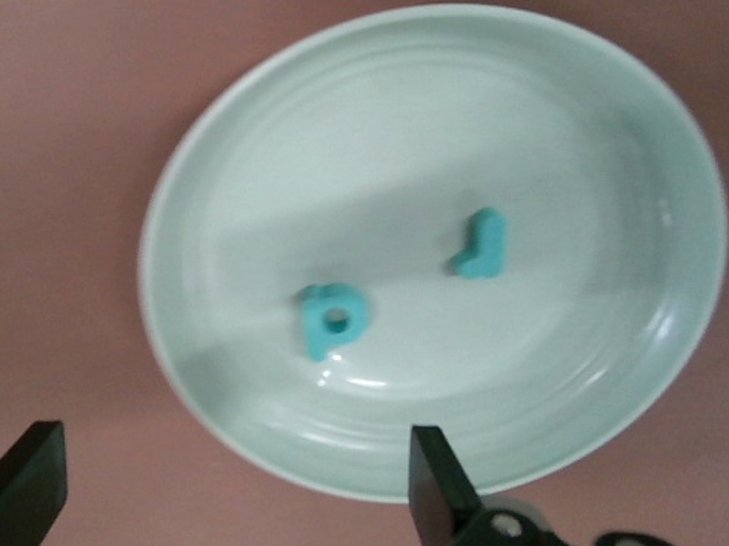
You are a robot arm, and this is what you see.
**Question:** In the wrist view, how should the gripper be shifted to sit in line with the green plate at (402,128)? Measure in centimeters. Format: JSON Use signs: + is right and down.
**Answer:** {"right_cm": 5.2, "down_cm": -8.7}

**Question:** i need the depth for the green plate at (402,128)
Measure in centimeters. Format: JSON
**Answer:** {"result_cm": 20.4}

